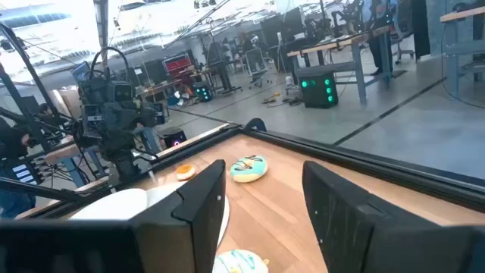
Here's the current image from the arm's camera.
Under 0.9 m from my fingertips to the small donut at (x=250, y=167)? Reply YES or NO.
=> YES.
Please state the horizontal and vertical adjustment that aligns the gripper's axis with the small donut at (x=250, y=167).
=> 0.007 m right, 0.190 m down.
